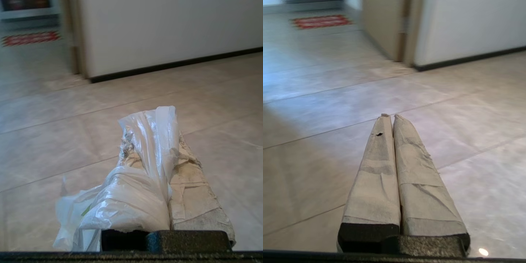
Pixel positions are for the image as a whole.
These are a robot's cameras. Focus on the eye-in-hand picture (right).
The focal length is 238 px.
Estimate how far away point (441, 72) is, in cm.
168.6
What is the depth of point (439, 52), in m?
1.654
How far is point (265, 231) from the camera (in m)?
0.774
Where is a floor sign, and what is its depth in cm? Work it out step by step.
Pixel: (321, 20)
Edge pixels: (293, 24), (349, 19)
Span in the image = sqrt((349 - 293)**2 + (24 - 19)**2) = 56 px
Physical span ~ 60.7 cm
Distance = focal length * physical span / span in the image = 238 * 60.7 / 56 = 258.0 cm
